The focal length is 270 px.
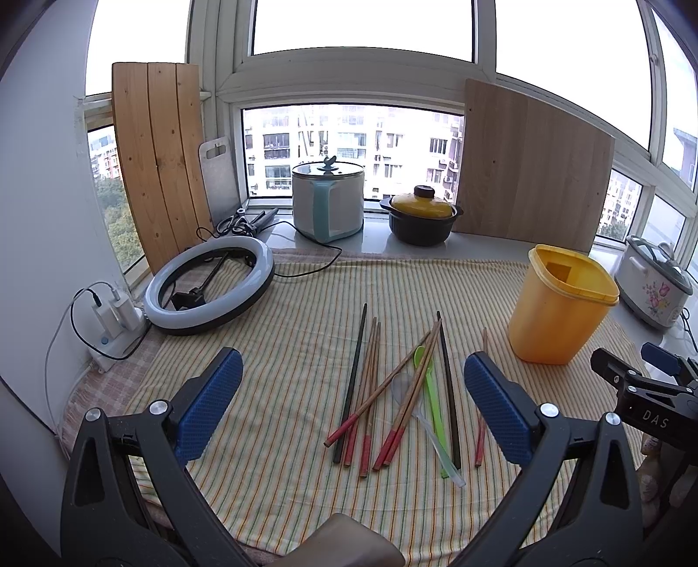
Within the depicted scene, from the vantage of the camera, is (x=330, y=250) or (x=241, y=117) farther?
(x=241, y=117)

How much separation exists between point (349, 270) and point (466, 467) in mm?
375

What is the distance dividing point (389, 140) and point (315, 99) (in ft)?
0.757

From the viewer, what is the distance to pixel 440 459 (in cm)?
21.6

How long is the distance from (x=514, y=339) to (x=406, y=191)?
536 millimetres

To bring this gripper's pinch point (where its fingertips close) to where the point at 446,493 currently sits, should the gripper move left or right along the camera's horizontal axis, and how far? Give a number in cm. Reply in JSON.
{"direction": "right", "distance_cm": 9.4}

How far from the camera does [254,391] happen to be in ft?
0.918

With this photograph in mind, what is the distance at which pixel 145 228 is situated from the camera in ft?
1.277

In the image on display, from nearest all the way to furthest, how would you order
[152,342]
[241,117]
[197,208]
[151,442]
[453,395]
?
[151,442]
[453,395]
[152,342]
[197,208]
[241,117]

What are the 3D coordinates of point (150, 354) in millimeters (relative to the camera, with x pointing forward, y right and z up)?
(304, -296, -116)

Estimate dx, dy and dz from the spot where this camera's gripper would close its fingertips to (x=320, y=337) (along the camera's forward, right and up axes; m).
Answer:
(0.230, -0.041, -0.049)

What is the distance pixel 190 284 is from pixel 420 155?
25.68 inches

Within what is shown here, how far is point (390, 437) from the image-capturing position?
0.772ft

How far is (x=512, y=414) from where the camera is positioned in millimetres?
65

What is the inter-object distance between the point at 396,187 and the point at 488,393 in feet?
2.385

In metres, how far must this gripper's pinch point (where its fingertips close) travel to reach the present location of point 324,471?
0.176

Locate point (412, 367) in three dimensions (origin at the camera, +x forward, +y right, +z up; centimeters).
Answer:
(32.2, 7.9, -11.6)

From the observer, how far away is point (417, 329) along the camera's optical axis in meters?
0.379

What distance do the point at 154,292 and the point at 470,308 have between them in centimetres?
55.1

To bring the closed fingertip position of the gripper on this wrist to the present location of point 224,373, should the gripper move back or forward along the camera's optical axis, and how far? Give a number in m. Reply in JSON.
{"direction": "back", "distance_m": 0.042}

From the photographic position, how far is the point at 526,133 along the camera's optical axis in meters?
0.511

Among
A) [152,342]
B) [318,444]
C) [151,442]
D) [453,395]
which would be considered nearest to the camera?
[151,442]

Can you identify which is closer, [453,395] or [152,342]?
[453,395]

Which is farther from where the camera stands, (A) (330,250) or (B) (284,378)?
(A) (330,250)

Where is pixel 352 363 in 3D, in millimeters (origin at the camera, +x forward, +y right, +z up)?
(326, 3, -109)

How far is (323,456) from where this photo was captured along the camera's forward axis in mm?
224

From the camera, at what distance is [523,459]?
53 millimetres
